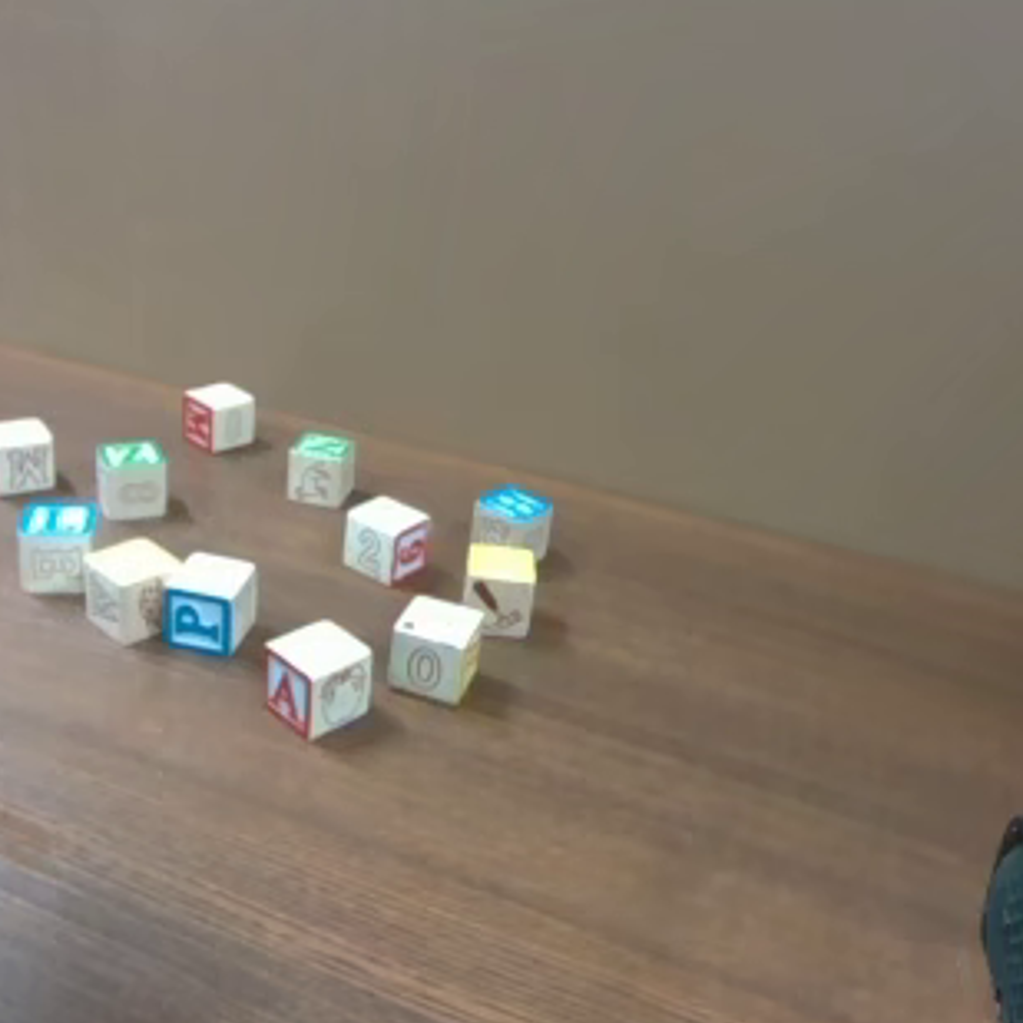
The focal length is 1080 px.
- Is the cream cube at column 432, row 670 too wide for the fingers, given they open to 16 mm? Write 1 for yes and 0 for no.
- 1
- State whether the cream cube at column 432, row 670 lies to the right or left of the blue-edged cube at column 210, row 590 as seen in the image.
- Right
- Would a 60 mm gap between the fingers be too small for the blue-edged cube at column 210, row 590? Write 1 for yes and 0 for no.
- 0
